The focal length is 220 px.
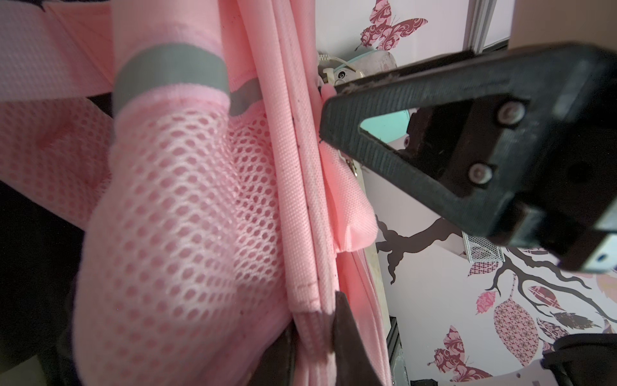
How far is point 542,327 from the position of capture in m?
0.541

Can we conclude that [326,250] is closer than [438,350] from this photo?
Yes

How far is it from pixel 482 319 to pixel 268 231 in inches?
31.10

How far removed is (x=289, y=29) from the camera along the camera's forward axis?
78 millimetres

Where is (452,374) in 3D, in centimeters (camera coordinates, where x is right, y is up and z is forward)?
(41.4, -51.3, 62.5)

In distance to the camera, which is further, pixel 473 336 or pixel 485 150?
pixel 473 336

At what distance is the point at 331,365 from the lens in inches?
2.42

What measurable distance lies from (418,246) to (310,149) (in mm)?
724

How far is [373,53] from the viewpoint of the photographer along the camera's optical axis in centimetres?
54.7

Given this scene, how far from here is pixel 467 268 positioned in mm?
621

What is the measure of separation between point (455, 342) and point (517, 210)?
30.12 inches

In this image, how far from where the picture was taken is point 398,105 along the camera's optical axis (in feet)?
0.244

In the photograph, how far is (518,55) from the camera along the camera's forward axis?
0.217 feet

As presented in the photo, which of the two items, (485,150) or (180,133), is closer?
(180,133)

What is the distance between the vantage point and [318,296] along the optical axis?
0.232 feet

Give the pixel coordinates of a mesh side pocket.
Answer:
[186, 207]

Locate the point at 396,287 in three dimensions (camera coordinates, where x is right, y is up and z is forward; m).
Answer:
(0.284, -0.310, 0.706)

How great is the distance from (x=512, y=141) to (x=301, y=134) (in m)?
0.072
